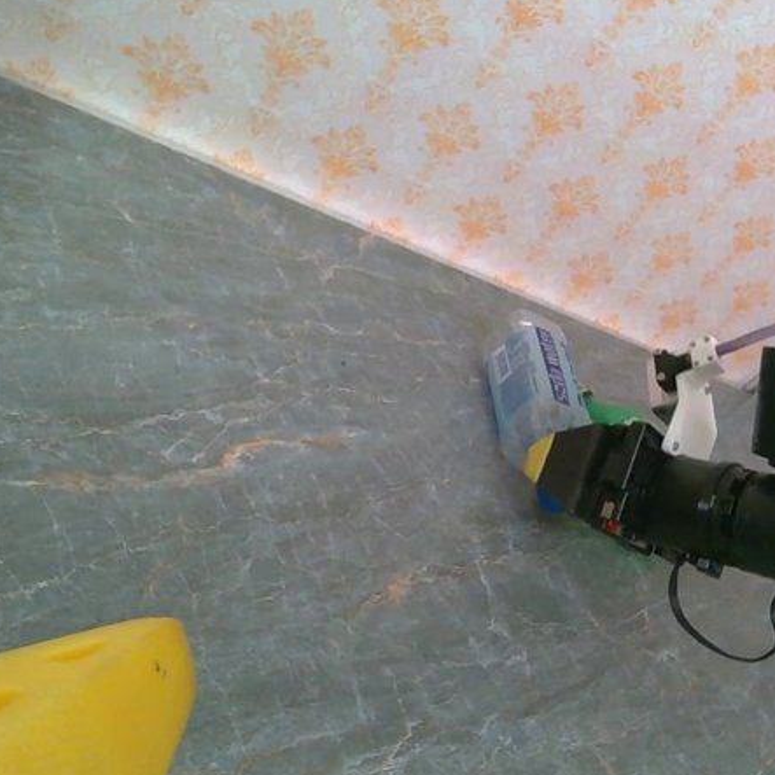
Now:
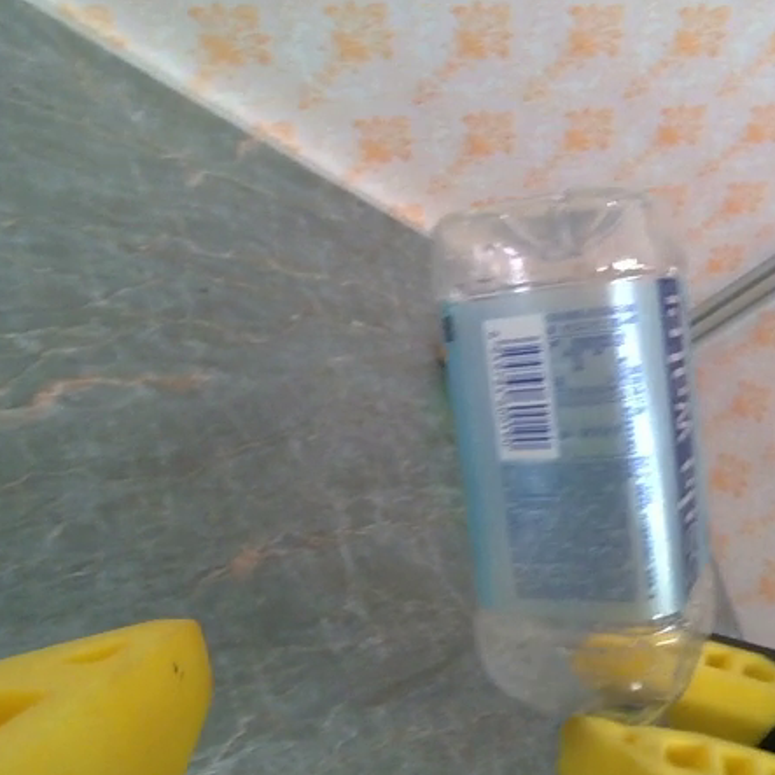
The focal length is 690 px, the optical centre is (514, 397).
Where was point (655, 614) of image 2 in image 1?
moved
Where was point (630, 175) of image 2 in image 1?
[714, 214]
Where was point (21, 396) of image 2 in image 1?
[213, 457]
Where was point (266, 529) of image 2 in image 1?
[414, 560]
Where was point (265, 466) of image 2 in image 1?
[407, 506]
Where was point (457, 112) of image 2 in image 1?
[543, 184]
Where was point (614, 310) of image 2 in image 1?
moved
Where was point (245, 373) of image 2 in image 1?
[383, 429]
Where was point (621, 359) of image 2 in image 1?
moved
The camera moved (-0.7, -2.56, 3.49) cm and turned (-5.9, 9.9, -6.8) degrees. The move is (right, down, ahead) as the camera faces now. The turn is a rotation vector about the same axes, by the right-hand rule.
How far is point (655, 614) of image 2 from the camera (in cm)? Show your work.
Same point in image 1: it moved, so can't triangulate
Depth by eye ~ 15.4 cm
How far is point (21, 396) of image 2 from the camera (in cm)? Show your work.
Same point in image 1: (213, 457)
Lens distortion: small
Without the rotation = (213, 457) rotated by (5.9, -9.9, 6.8) degrees = (57, 341)
Parallax in y = 341 - 396 = -55 px
Pixels from centre = 341 - 397 = -56 px
Depth = (focal length * move down - pixels from centre * move ahead) / parallax = (690 * (-2.56) - (-56) * 3.49) / (-55) = (-1766.4 - (-195.44)) / (-55) = -1570.96 / (-55) = 28.6 cm
